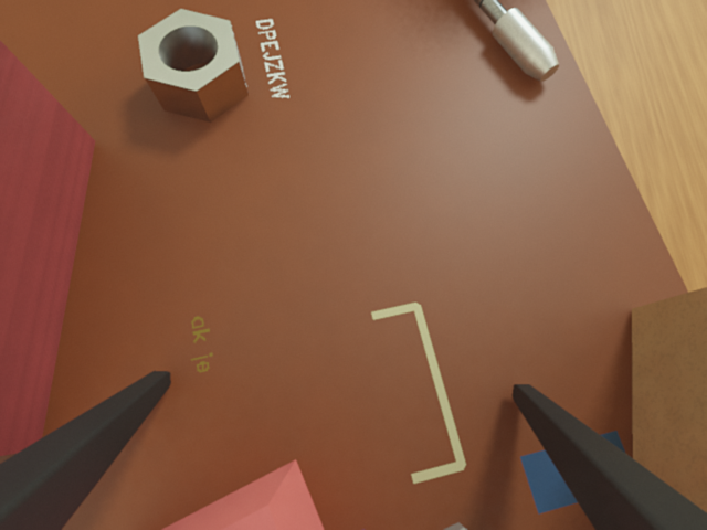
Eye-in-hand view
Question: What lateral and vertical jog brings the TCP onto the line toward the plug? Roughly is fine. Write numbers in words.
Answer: right: seven centimetres, up: eleven centimetres

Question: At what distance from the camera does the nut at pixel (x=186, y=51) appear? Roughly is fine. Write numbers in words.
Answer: fifteen centimetres

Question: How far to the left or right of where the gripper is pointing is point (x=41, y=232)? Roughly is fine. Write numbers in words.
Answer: left: nine centimetres

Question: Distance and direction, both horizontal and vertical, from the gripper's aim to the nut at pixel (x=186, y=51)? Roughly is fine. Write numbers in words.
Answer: left: six centimetres, up: eleven centimetres

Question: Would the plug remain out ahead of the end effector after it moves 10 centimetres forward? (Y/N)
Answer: N

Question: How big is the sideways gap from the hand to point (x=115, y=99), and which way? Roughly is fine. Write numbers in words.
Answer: left: nine centimetres

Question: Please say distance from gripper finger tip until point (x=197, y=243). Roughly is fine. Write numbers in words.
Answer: seven centimetres

